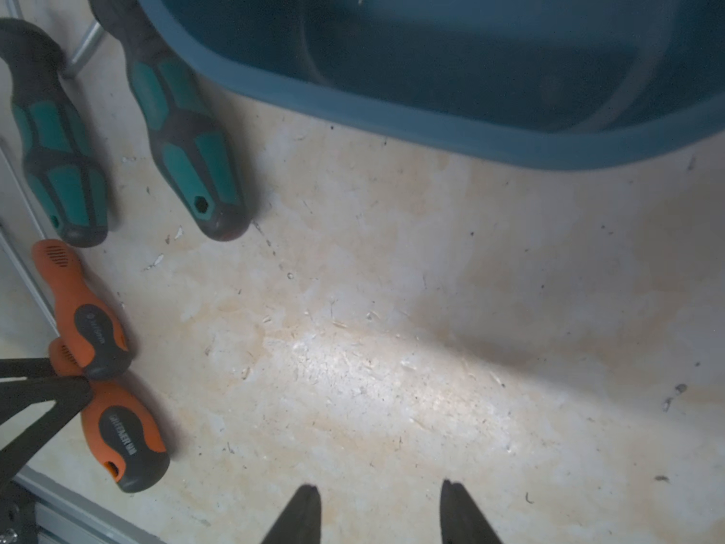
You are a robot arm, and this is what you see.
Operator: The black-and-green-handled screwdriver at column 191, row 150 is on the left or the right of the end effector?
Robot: left
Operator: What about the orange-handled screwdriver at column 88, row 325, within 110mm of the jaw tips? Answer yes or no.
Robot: No.
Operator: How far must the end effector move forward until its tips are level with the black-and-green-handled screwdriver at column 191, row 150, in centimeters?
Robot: 7.6
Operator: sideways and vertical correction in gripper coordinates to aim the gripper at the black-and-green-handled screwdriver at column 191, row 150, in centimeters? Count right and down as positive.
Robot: -7.6, -8.2
